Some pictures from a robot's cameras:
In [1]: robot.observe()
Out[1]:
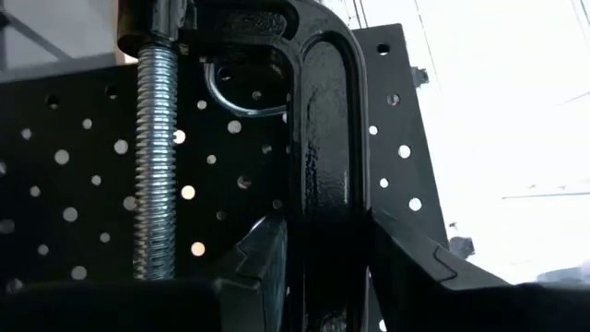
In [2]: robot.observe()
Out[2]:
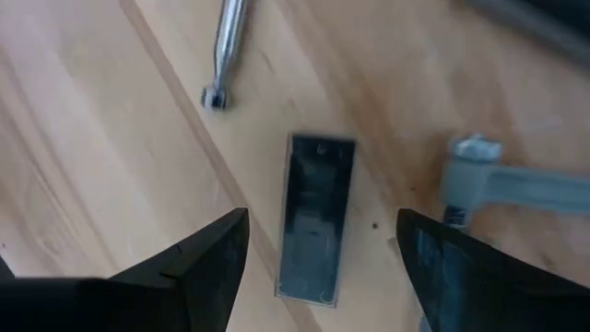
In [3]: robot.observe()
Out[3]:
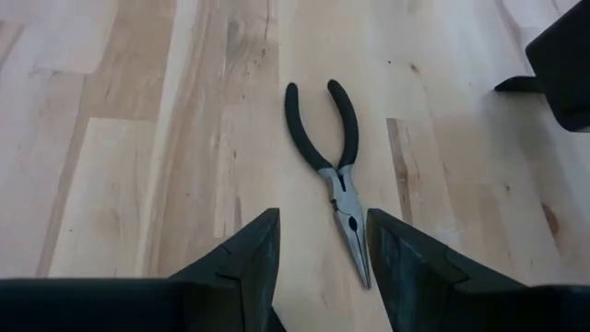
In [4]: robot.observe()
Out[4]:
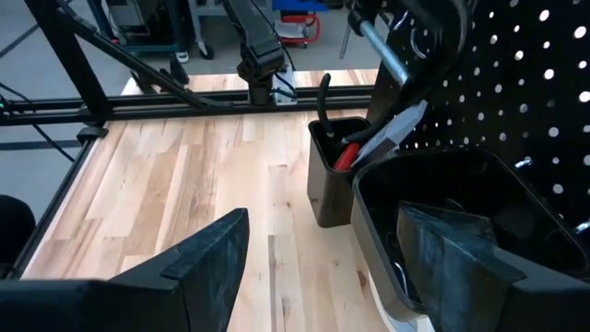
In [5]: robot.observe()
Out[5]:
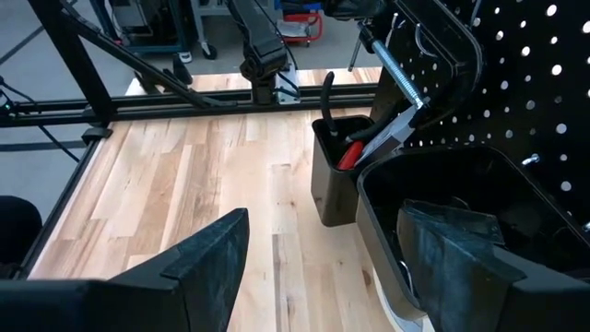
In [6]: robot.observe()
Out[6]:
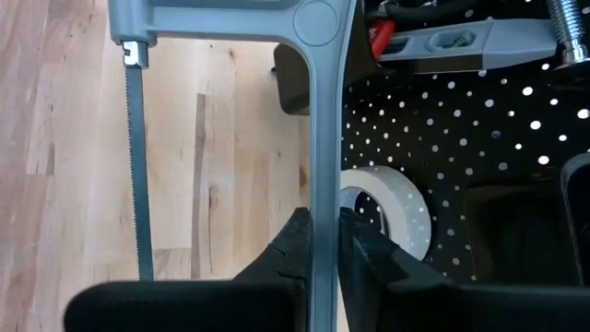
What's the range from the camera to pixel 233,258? Around 321 mm
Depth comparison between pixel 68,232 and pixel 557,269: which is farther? Pixel 68,232
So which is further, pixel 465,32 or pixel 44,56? Pixel 44,56
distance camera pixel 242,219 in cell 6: Around 333 mm
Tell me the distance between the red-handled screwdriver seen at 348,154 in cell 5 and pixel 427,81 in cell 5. Around 128 mm
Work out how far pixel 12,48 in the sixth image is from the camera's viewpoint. Around 250 mm
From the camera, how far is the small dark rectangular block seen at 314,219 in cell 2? Around 111 mm
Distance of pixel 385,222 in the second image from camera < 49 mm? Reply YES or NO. NO
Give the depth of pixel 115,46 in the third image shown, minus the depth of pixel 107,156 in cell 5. -382 mm
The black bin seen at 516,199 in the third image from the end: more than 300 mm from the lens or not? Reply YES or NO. NO
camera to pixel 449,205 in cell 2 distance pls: Around 99 mm
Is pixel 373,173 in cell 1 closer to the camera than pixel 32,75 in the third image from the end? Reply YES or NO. YES
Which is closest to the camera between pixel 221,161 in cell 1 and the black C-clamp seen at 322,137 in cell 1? The black C-clamp seen at 322,137 in cell 1
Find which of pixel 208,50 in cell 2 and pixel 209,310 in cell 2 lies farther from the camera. Pixel 208,50 in cell 2
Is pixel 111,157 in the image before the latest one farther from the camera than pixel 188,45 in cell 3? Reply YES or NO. YES
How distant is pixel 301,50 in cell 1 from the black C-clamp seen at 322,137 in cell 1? Around 31 mm
